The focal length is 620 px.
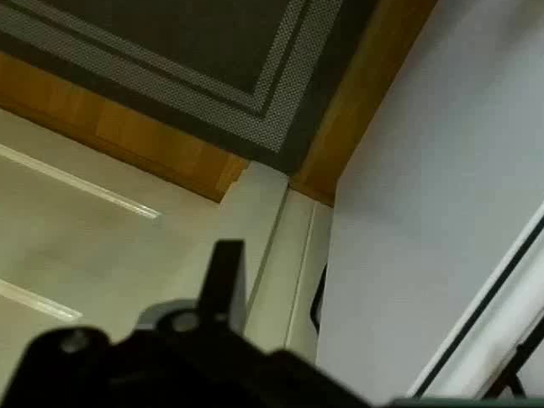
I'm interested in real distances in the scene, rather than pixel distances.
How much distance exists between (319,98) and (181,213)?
392 mm

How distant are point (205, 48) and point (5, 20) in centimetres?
44.4

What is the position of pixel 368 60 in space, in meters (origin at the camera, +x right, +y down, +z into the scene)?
(0.203, -0.299, 1.282)

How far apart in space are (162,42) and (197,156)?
263 millimetres

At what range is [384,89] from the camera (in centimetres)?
130.0

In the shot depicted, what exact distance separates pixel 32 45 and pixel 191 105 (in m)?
0.371

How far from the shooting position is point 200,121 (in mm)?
1384

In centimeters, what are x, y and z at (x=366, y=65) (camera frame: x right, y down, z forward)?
(19.8, -29.1, 128.6)

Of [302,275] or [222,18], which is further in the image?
[222,18]

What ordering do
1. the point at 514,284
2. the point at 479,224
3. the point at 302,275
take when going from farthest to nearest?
the point at 302,275
the point at 479,224
the point at 514,284

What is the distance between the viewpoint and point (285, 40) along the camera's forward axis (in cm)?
129.1

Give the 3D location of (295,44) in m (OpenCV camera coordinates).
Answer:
(0.050, -0.335, 1.289)

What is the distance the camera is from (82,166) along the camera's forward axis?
135.1 centimetres

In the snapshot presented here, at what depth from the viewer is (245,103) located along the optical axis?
1354 millimetres

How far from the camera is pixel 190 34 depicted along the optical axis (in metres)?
1.313

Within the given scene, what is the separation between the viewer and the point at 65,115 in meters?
1.423

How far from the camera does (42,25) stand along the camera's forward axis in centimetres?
135.0

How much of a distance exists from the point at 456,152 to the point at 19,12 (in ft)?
3.652

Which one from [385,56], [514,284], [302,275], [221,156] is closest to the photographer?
[514,284]

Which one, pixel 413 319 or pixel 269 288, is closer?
pixel 413 319

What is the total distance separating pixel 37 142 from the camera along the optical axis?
1.366 meters

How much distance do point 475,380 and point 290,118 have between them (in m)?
1.033

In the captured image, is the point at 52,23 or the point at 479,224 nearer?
the point at 479,224
